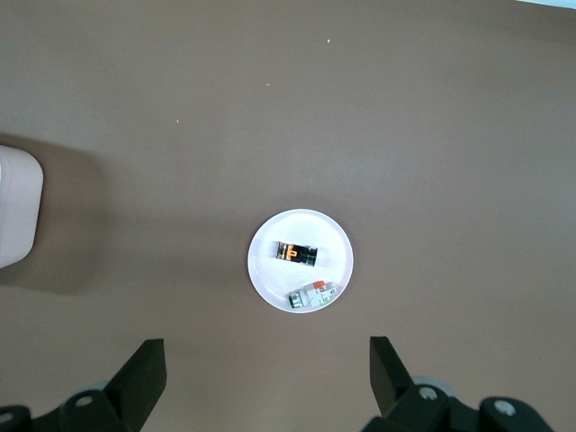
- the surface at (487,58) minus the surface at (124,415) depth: 49.3 cm
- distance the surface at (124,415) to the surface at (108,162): 57.5 cm
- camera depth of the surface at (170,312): 62.6 cm
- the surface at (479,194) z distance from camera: 62.8 cm
